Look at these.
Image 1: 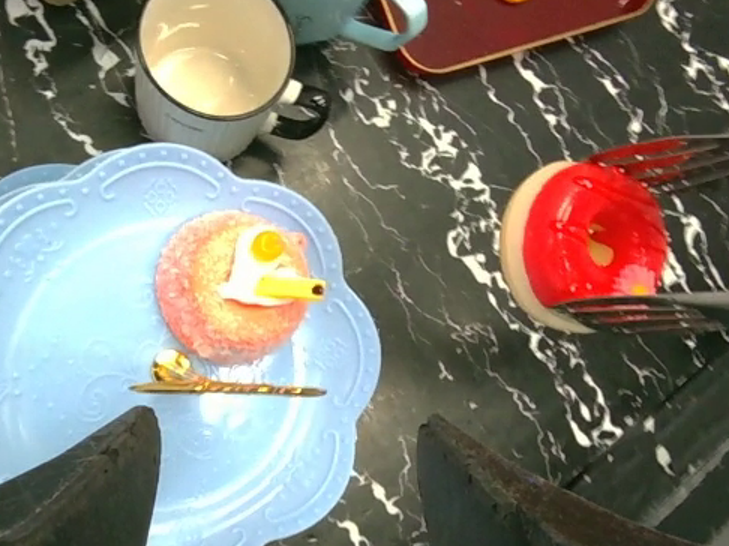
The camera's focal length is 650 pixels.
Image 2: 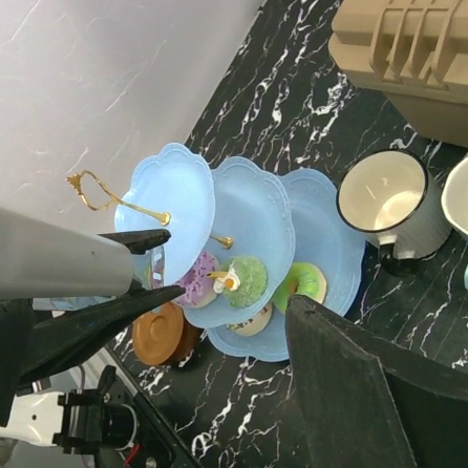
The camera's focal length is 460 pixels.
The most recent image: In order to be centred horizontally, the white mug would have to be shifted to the left.
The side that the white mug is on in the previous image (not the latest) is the left.
